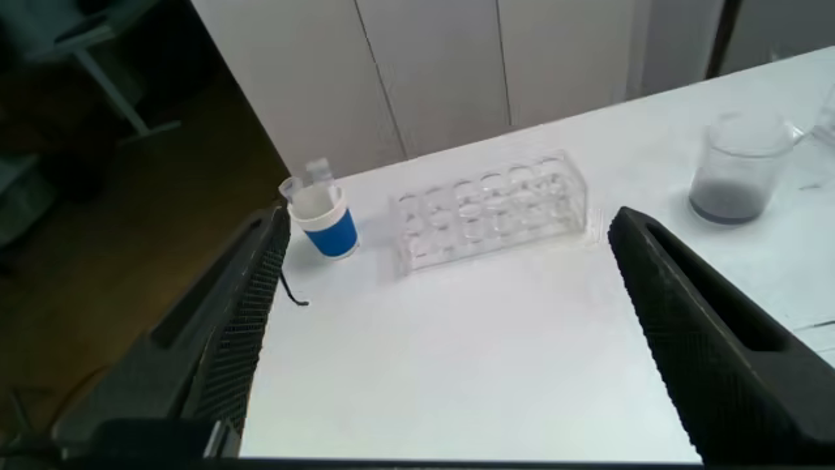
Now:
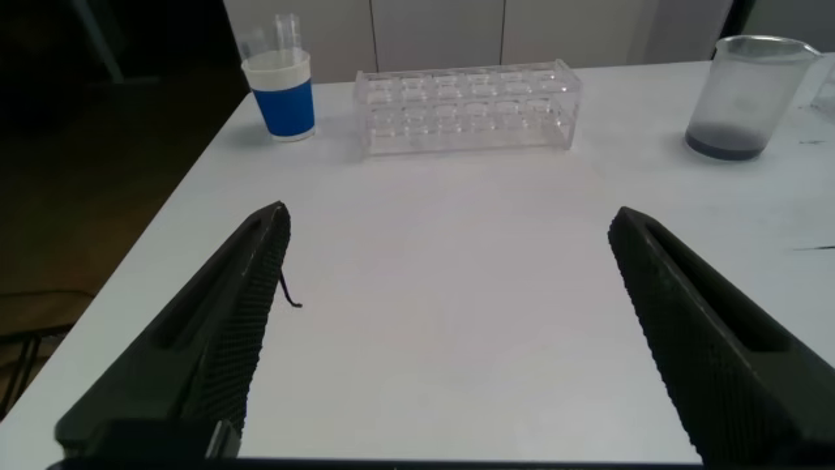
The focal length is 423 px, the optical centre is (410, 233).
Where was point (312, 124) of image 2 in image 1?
[356, 239]
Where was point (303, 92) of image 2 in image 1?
[344, 221]
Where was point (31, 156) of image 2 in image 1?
[91, 223]
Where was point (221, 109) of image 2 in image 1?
[243, 141]
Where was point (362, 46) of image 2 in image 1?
[367, 79]
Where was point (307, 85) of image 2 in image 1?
[346, 213]
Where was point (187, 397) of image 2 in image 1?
on the gripper
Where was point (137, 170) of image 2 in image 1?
[185, 220]
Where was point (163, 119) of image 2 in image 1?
[194, 163]
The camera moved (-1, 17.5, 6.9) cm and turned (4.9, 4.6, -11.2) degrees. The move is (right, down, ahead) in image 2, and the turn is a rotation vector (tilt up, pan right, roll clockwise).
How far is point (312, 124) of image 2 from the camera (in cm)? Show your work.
In image 1: (356, 239)
Lens distortion: small
With the camera's turn undone = (356, 239) rotated by (-4.9, -4.6, 11.2) degrees = (317, 261)
Disparity in y = 261 - 124 = 137 px
Pixels from centre = 261 - 233 = 28 px
Depth = (focal length * move down - pixels from centre * move ahead) / disparity = (423 * 17.5 - 28 * 6.9) / 137 = (7402.5 - 193.2) / 137 = 7209.3 / 137 = 52.6 cm
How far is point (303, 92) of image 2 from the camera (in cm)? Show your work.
In image 1: (344, 221)
Lens distortion: small
With the camera's turn undone = (344, 221) rotated by (-4.9, -4.6, 11.2) degrees = (309, 241)
Disparity in y = 241 - 92 = 149 px
Pixels from centre = 241 - 233 = 8 px
Depth = (focal length * move down - pixels from centre * move ahead) / disparity = (423 * 17.5 - 8 * 6.9) / 149 = (7402.5 - 55.2) / 149 = 7347.3 / 149 = 49.3 cm
